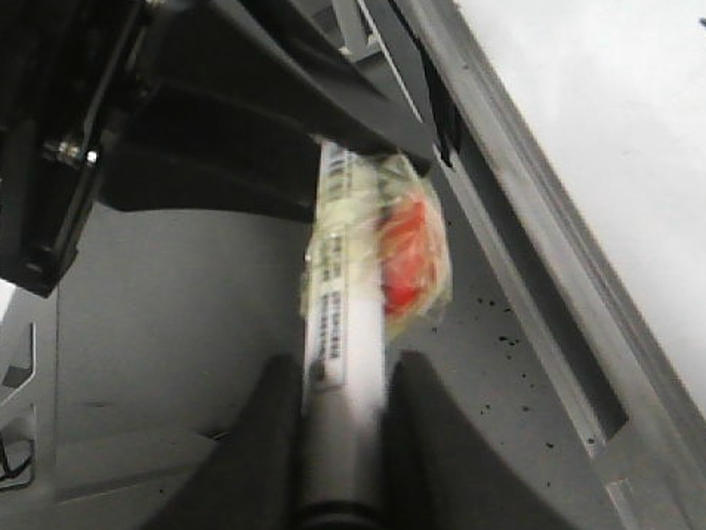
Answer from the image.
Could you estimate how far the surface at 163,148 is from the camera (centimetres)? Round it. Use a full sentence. Relative to the camera, the surface at 163,148 sits at a depth of 17 centimetres.
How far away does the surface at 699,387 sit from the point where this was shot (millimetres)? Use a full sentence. Seen from the camera, the surface at 699,387 lies at a depth of 207 millimetres.
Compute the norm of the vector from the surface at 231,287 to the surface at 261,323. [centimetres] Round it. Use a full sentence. As the crow flies, the surface at 231,287 to the surface at 261,323 is 9 centimetres.
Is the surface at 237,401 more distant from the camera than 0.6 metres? Yes
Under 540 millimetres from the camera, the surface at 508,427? No
